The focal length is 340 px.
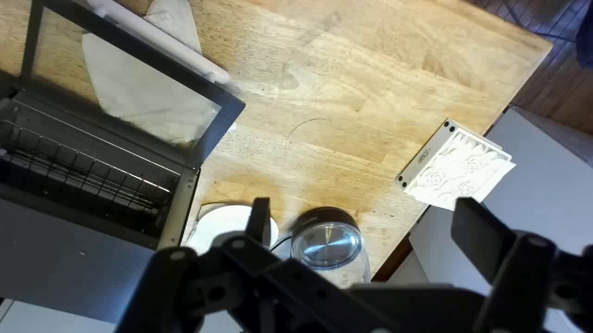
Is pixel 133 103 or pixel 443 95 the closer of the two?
pixel 133 103

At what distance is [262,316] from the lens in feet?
0.32

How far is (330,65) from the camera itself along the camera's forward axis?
55.4 centimetres

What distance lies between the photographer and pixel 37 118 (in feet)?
1.67

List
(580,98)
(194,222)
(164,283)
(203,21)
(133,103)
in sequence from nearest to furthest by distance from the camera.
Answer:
(164,283) → (203,21) → (133,103) → (194,222) → (580,98)

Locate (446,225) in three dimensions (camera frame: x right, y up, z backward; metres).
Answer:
(0.779, -0.299, -1.797)

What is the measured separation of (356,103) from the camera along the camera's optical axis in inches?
23.69

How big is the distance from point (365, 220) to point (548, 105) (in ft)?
4.41

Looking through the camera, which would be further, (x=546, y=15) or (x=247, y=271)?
(x=546, y=15)

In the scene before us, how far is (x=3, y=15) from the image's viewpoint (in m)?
0.46

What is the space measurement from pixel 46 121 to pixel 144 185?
6.95 inches

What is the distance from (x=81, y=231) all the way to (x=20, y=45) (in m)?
0.29

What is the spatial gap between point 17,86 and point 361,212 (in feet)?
2.13

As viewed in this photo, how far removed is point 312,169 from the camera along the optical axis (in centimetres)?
68.3

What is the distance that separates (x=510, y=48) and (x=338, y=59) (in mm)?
289

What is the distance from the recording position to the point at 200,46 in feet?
1.68

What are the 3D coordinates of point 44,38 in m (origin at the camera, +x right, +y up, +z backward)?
(-0.355, 0.183, -0.475)

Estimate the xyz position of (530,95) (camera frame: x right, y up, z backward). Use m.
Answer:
(1.049, 0.336, -1.543)

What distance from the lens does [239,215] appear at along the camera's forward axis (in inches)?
28.20

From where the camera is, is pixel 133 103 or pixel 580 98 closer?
pixel 133 103

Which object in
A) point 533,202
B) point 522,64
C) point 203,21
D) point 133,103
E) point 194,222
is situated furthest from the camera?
point 533,202

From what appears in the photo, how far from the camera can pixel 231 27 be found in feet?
1.65

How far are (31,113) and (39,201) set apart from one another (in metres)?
0.17
